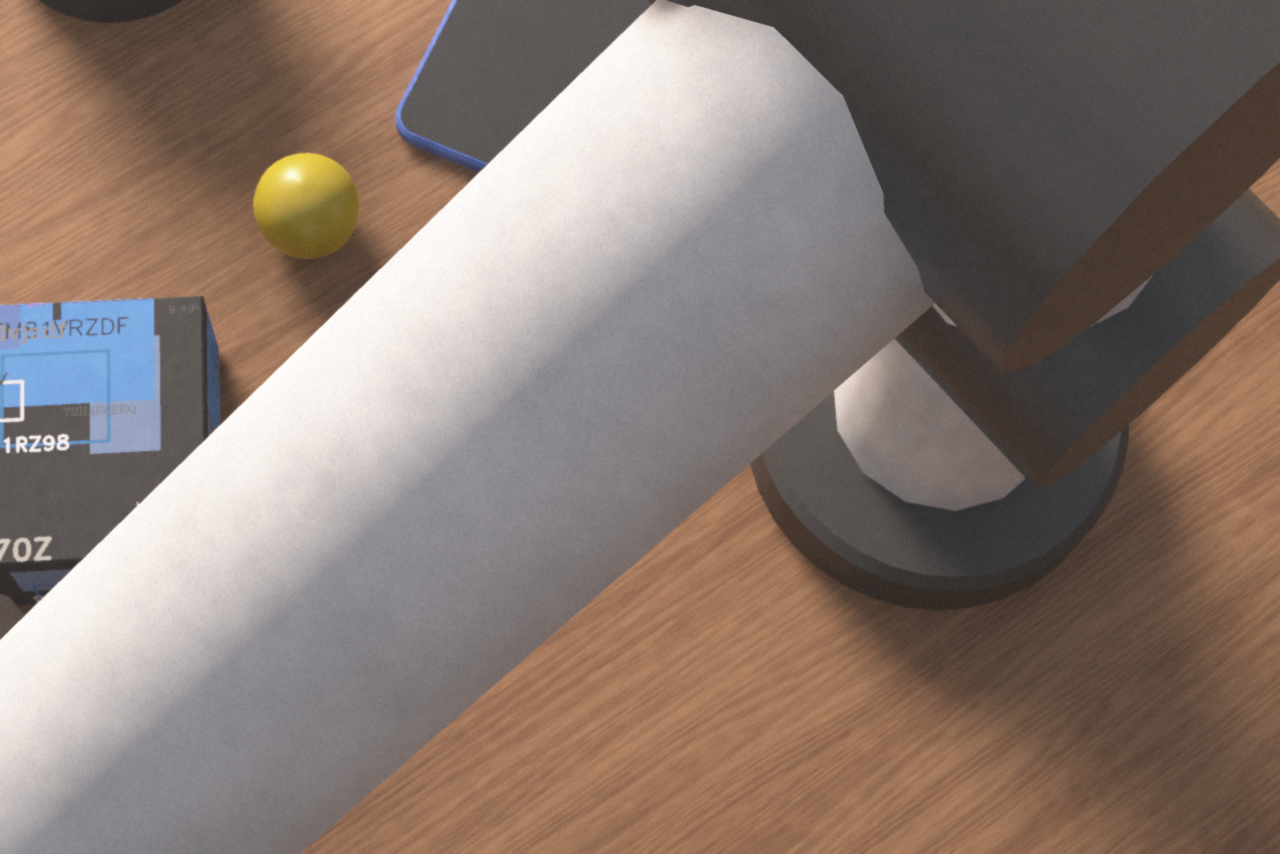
Q: Point [941, 436] is how far from the camera in centimetres? Round it. Digits only.
A: 75
Q: i need the depth for the ball at pixel [306, 205]
Answer in centimetres. Round it. Digits only.
A: 84
Q: Give the 3D distance separating point [58, 564] and the ball at pixel [306, 205]. Answer in centimetres. Round it. Digits only.
A: 16
Q: How far is point [29, 468] from where the picture was taken in centimetres? Round it. Digits only.
A: 78
Q: What is the depth value of point [245, 618] in centimetres? Round it. Digits only.
A: 46
Q: How far do you reckon point [29, 468] is from point [115, 638] in centimetres? Round it. Digits only.
A: 33
